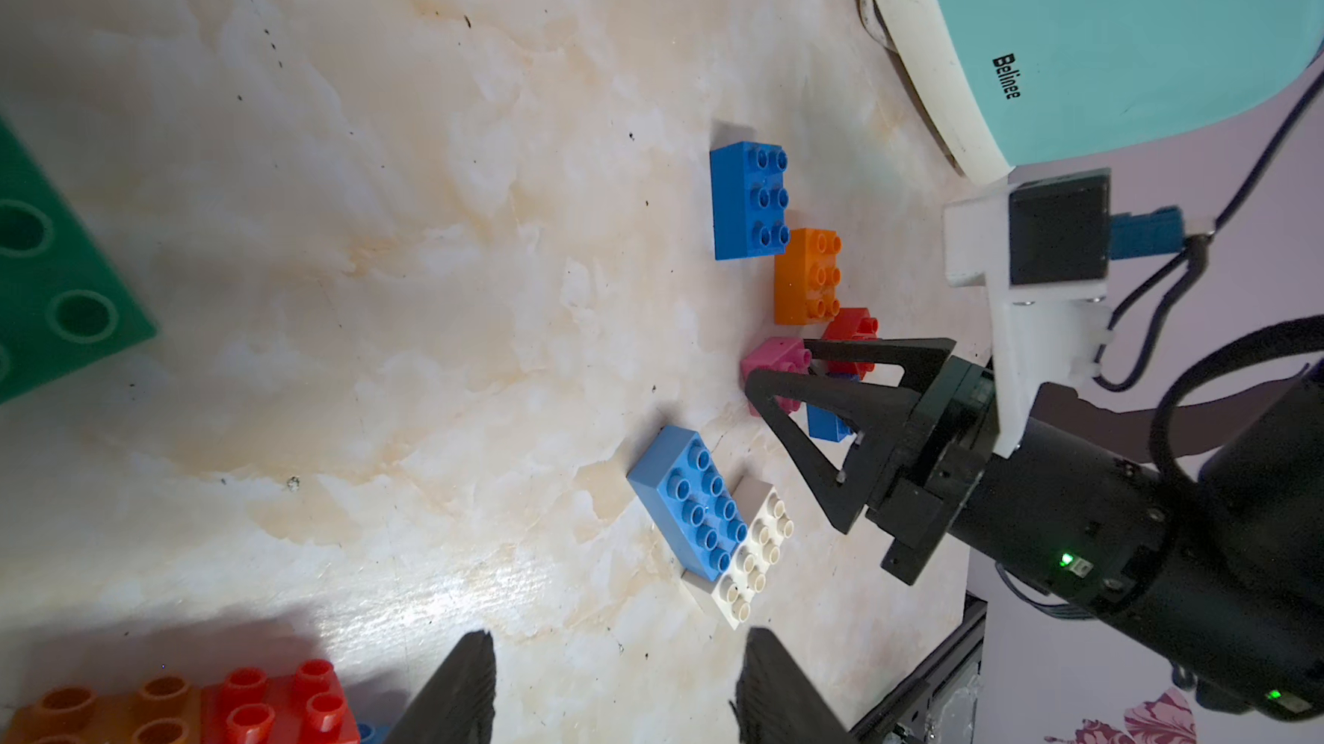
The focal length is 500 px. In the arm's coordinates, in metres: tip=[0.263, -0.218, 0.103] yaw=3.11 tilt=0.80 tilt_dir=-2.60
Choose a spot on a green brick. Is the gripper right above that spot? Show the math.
Green brick: at (31, 305)
Spot straight below the gripper: (432, 531)
Offset right in the picture ≈ -0.079 m
Offset up in the picture ≈ 0.064 m
Picture right, in the arm's axes = (cos(yaw), sin(yaw)) = (cos(3.11), sin(3.11)) = (-1.000, 0.032)
Picture up, in the arm's axes = (-sin(yaw), cos(yaw)) = (-0.032, -1.000)
Move = offset right × picture right + offset up × picture up = -0.079 × (-1.000, 0.032) + 0.064 × (-0.032, -1.000) = (0.077, -0.067) m
New position = tip + move = (0.263, -0.218) + (0.077, -0.067) = (0.340, -0.285) m
Length of the move = √(0.077² + (-0.067)²) = 0.102 m
Lined up (within 0.02 m)? 0.102 ≥ 0.02, so no
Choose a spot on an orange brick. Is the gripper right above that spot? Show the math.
Orange brick: at (808, 276)
Spot straight below the gripper: (432, 531)
Offset right in the picture ≈ 0.196 m
Offset up in the picture ≈ 0.089 m
Picture right, in the arm's axes = (cos(yaw), sin(yaw)) = (cos(3.11), sin(3.11)) = (-1.000, 0.032)
Picture up, in the arm's axes = (-sin(yaw), cos(yaw)) = (-0.032, -1.000)
Move = offset right × picture right + offset up × picture up = 0.196 × (-1.000, 0.032) + 0.089 × (-0.032, -1.000) = (-0.199, -0.083) m
New position = tip + move = (0.263, -0.218) + (-0.199, -0.083) = (0.064, -0.301) m
Length of the move = √((-0.199)² + (-0.083)²) = 0.216 m
Lined up (within 0.02 m)? 0.216 ≥ 0.02, so no
